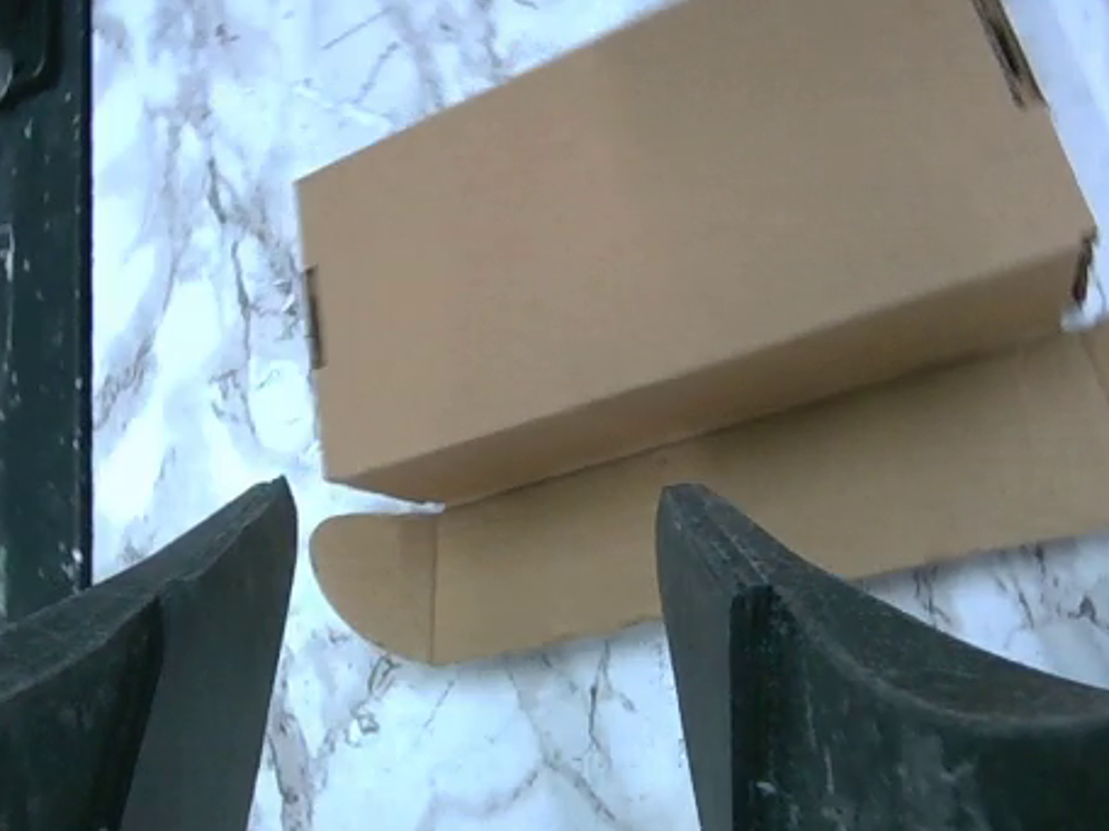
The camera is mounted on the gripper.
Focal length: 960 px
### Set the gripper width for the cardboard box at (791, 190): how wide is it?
About 0.100 m

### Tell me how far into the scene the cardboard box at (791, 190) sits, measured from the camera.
About 0.207 m

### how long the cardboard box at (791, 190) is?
About 0.179 m

